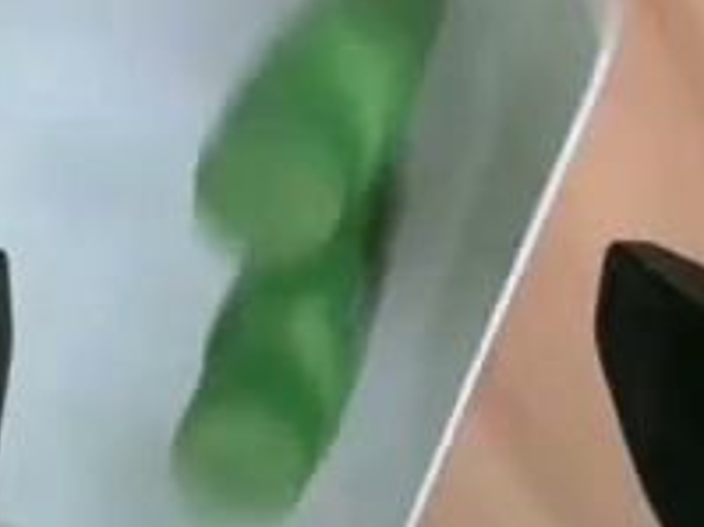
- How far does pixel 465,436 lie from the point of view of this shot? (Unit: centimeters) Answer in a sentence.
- Pixel 465,436 sits 30.1 centimeters from the camera.
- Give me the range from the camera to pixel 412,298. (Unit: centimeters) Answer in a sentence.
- The depth of pixel 412,298 is 21.3 centimeters.
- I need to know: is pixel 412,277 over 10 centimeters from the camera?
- yes
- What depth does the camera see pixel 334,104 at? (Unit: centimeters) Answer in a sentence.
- Pixel 334,104 has a depth from the camera of 17.1 centimeters.
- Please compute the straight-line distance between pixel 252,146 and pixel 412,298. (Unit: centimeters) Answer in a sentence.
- A straight line from pixel 252,146 to pixel 412,298 would be 6.2 centimeters long.
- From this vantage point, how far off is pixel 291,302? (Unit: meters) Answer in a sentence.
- Seen from the camera, pixel 291,302 lies at a depth of 0.185 meters.
